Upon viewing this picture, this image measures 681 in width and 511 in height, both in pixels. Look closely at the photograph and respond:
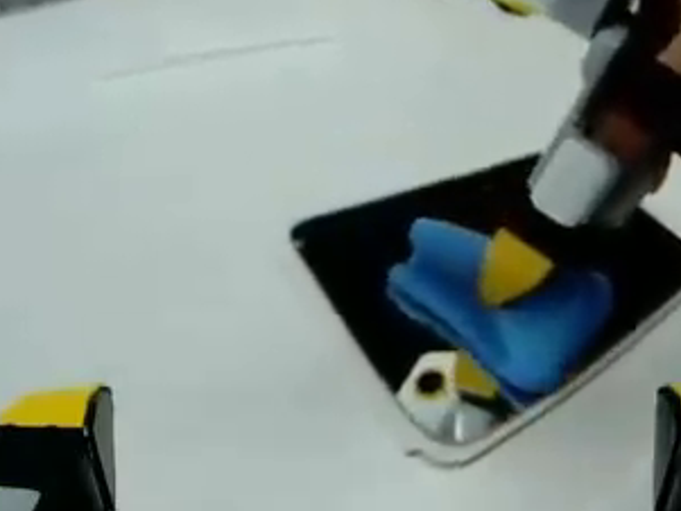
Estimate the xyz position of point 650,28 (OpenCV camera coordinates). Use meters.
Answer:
(0.105, -0.073, 0.124)

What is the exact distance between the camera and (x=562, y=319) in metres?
0.19

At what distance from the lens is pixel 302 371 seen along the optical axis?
0.21 meters

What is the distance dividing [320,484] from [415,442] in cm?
4.1

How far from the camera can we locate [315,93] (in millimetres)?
437

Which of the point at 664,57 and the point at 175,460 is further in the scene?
the point at 175,460

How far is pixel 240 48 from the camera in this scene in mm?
542

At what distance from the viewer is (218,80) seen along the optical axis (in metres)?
0.46

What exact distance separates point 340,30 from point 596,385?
566 millimetres

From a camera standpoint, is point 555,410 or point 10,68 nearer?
point 555,410

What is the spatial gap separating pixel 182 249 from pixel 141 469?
0.444 ft

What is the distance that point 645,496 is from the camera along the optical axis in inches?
6.05

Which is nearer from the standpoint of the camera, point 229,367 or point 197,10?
point 229,367

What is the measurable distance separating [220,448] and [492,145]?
30.3cm

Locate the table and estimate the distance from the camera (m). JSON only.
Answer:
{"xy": [75, 215], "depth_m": 0.289}

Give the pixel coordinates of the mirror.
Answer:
[358, 261]

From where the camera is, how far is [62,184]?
0.32m

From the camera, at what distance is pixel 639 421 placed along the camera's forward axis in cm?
18.2

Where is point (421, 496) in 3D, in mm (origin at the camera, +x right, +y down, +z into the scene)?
(29, 94, 167)
